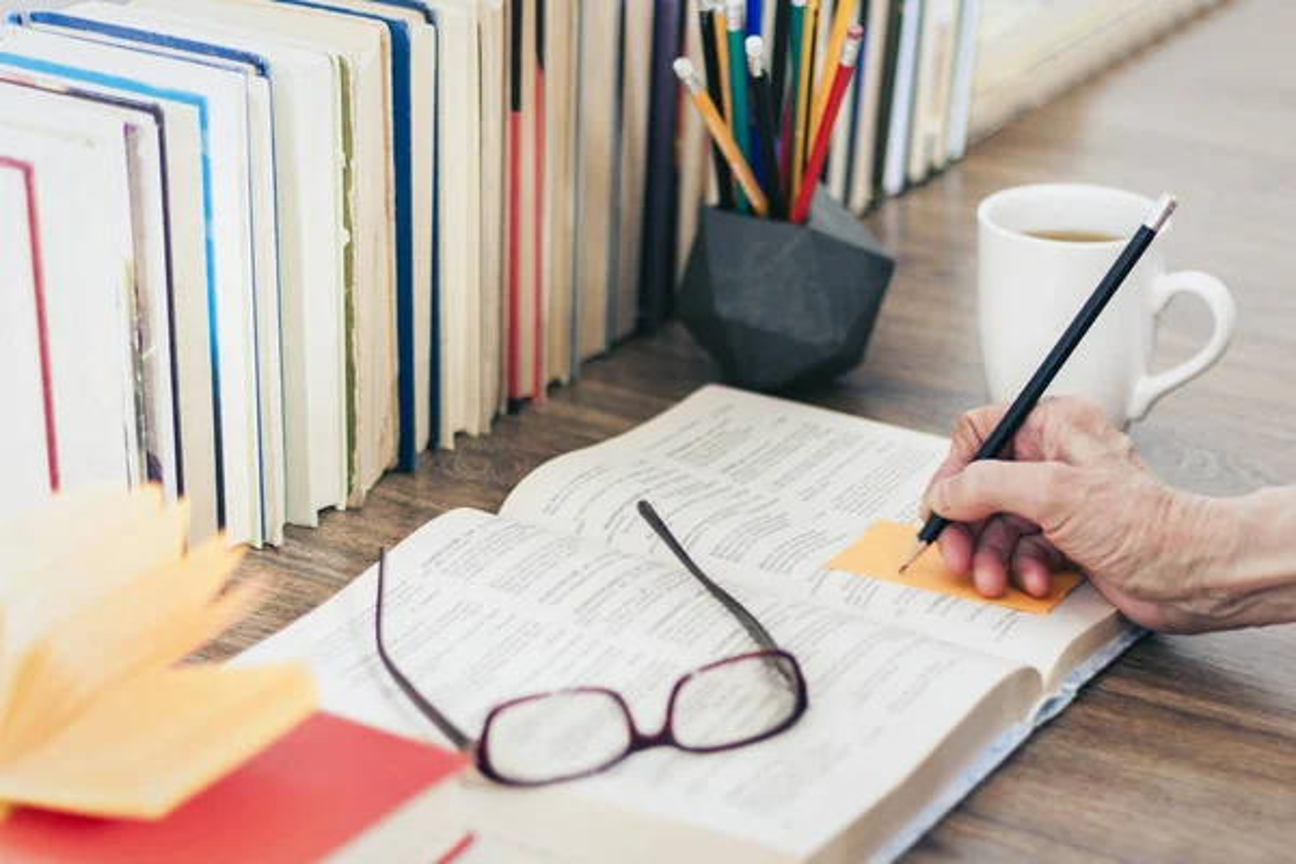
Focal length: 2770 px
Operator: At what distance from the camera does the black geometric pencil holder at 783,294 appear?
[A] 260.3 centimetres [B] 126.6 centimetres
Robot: B
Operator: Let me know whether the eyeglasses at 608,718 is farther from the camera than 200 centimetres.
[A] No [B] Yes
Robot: A
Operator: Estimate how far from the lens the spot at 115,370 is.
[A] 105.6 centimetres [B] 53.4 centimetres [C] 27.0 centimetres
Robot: A
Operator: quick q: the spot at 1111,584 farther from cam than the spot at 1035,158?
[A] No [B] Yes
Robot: A
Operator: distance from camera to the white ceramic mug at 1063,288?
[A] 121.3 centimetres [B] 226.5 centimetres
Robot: A
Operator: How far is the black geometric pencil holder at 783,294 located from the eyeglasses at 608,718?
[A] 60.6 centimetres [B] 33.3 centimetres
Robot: B
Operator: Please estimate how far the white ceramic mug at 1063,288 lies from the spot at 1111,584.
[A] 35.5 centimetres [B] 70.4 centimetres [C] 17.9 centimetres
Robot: C
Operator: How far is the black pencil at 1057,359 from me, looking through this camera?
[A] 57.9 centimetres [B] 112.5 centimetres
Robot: B
